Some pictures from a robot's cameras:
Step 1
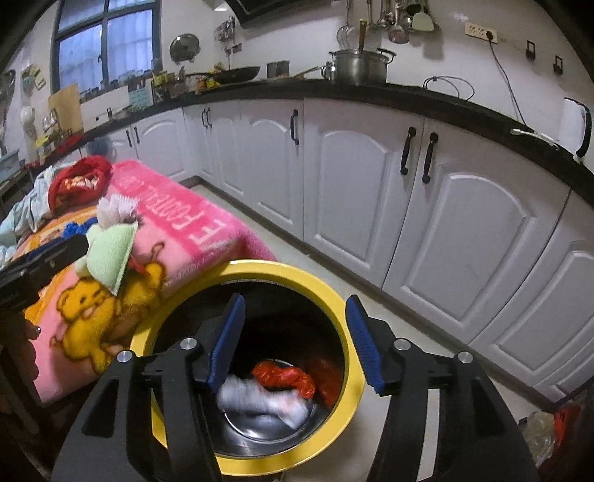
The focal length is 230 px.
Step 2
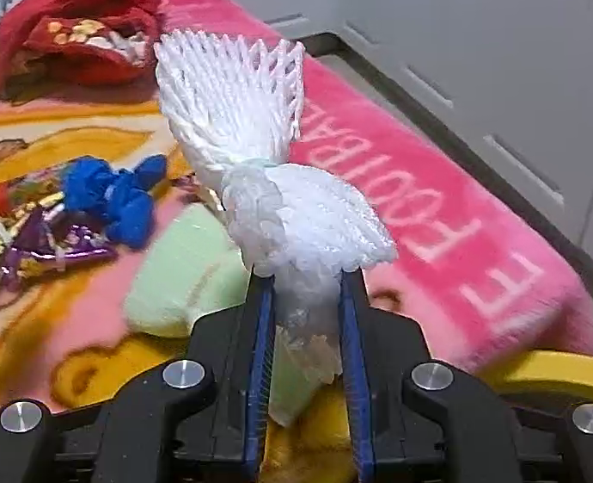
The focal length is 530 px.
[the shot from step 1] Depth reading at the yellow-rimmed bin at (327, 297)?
269 mm
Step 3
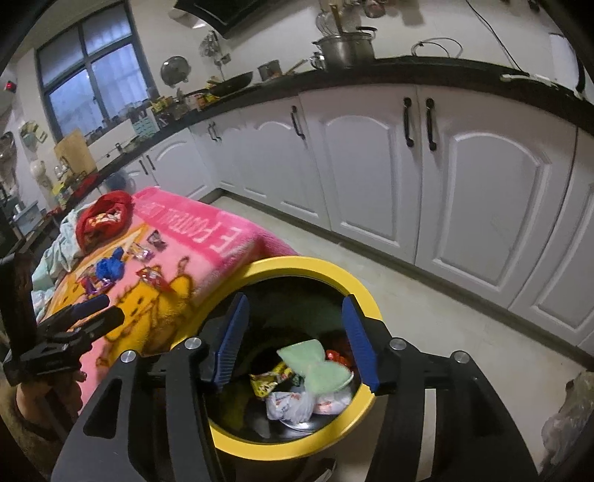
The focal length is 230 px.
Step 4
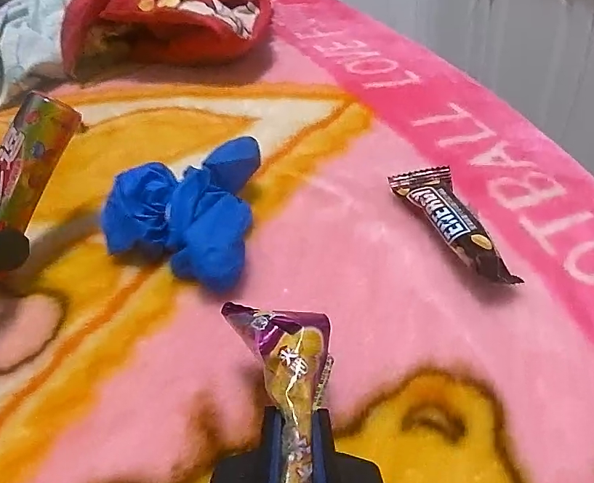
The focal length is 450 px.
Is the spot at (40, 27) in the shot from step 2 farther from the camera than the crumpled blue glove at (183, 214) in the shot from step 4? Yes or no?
yes
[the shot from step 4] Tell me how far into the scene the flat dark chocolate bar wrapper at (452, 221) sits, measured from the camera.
186 mm
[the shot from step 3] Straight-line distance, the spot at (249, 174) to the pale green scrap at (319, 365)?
1104 mm
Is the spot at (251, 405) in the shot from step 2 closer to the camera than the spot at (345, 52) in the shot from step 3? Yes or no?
yes
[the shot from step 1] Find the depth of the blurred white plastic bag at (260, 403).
321 mm
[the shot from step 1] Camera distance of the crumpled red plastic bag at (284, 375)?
381 mm
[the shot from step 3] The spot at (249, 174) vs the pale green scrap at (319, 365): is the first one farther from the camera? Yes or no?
yes
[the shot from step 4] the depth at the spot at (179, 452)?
132 mm
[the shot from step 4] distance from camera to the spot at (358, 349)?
159 mm
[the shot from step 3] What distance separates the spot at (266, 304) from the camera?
374 mm
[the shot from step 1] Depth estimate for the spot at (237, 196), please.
1278 mm
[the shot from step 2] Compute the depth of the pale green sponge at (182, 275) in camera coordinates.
280 mm
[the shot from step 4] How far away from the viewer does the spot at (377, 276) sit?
184 mm
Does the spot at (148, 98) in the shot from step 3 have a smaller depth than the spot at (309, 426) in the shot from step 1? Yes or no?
no
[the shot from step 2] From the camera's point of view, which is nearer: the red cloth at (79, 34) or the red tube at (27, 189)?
the red tube
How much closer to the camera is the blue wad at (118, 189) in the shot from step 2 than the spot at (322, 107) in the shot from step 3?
230 mm
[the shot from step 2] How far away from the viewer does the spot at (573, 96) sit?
770 mm
